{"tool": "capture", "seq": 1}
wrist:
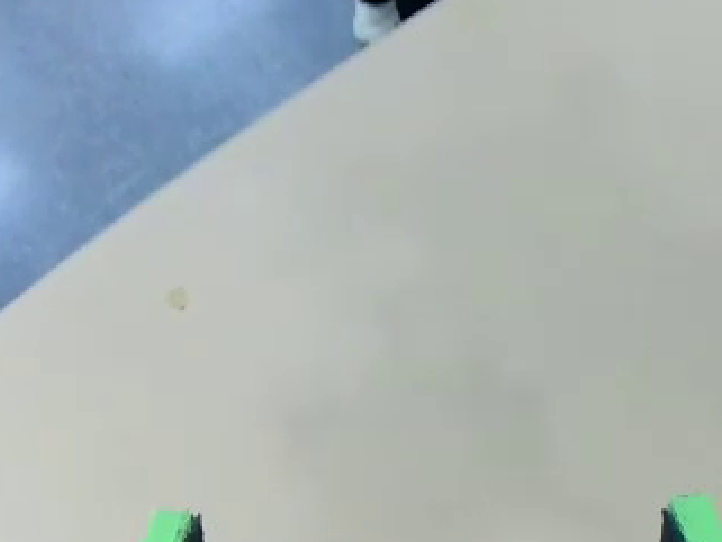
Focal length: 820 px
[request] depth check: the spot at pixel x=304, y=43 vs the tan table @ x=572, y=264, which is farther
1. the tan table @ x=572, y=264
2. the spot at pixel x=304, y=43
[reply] 2
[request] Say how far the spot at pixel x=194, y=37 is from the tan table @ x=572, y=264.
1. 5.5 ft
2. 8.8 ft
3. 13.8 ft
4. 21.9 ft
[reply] 1
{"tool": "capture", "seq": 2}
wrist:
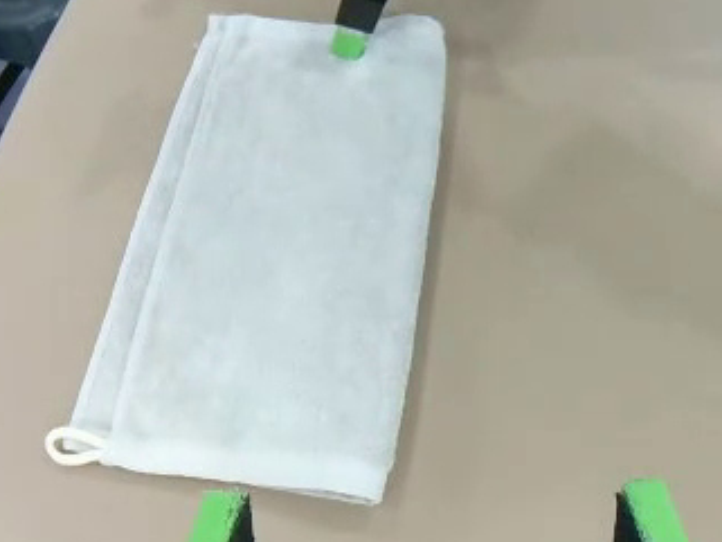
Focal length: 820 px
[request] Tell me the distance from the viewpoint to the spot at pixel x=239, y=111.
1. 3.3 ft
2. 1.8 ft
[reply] 2
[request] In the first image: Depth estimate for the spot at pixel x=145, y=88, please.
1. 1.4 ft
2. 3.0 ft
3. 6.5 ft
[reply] 3
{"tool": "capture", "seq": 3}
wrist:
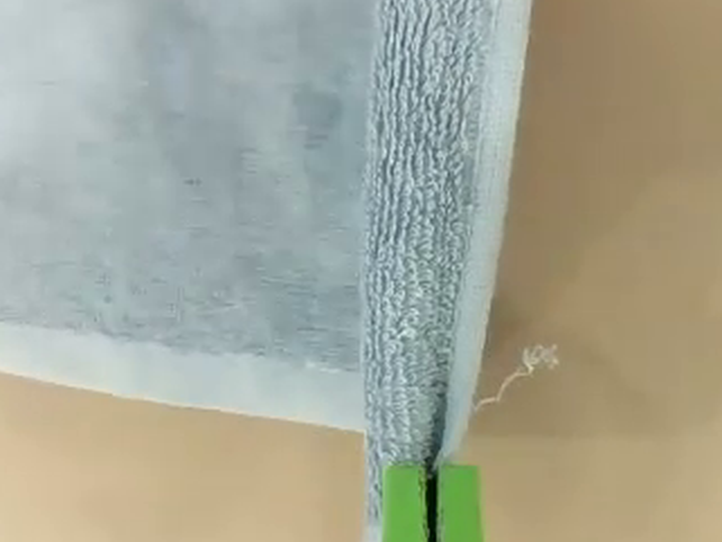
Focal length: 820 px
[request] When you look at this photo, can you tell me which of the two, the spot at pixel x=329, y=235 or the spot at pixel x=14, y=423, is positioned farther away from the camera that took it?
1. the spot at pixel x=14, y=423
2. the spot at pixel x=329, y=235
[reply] 1
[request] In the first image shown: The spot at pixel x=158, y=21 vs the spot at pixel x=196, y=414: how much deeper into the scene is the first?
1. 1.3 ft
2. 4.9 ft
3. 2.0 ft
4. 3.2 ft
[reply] 2
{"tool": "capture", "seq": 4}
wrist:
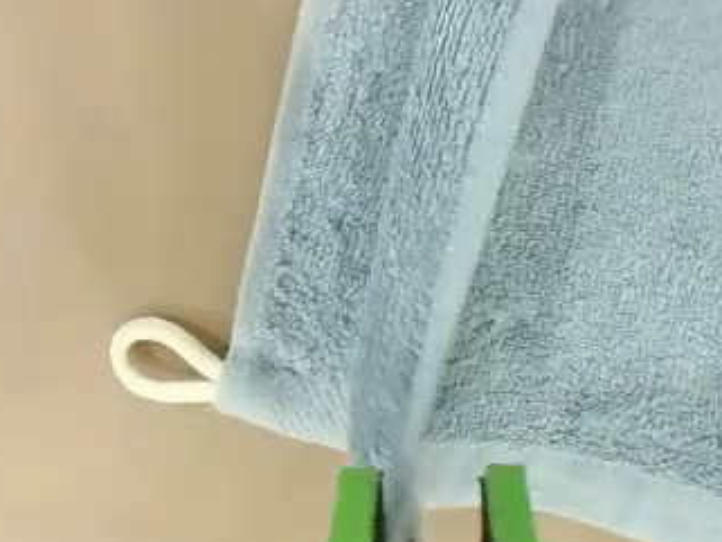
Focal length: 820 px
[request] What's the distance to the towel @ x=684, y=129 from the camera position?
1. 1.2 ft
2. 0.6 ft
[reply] 2
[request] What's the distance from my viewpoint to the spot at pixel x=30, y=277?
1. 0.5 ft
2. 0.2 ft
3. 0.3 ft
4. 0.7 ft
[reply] 4
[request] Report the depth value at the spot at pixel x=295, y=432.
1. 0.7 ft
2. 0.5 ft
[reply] 1
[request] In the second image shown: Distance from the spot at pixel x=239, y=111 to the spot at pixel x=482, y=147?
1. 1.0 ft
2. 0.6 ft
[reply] 2
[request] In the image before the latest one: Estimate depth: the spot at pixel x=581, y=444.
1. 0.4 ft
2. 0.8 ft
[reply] 2
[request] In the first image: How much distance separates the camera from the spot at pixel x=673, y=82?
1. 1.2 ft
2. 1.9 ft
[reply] 2
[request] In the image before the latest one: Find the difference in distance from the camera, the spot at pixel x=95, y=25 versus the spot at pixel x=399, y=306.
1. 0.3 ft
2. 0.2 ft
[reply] 2
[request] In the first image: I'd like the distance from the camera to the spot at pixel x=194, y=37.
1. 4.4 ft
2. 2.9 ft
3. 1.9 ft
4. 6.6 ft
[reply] 4
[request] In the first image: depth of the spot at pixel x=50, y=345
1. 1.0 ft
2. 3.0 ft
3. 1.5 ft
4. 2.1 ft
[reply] 4
